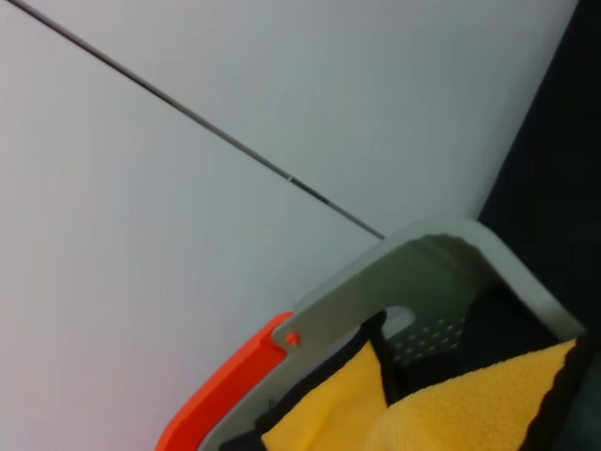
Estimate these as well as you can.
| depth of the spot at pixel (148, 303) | 45.9 centimeters |
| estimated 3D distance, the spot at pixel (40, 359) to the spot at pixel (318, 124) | 28.8 centimeters |
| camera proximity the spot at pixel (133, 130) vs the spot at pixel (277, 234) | the spot at pixel (133, 130) |
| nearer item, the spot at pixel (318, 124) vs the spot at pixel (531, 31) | the spot at pixel (318, 124) |
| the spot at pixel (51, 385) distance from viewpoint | 44.0 centimeters |
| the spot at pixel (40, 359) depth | 43.3 centimeters |
